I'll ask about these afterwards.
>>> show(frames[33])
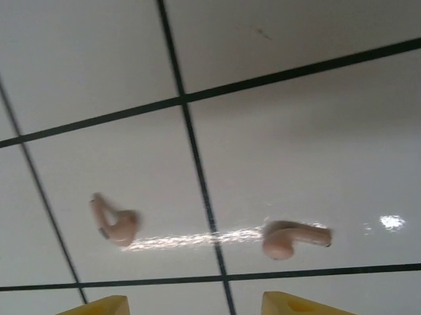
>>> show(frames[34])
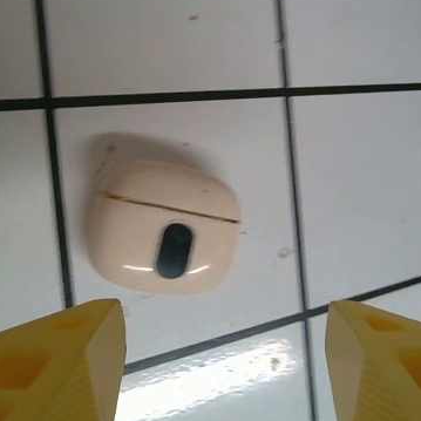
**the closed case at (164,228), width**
approx. 5.2 cm

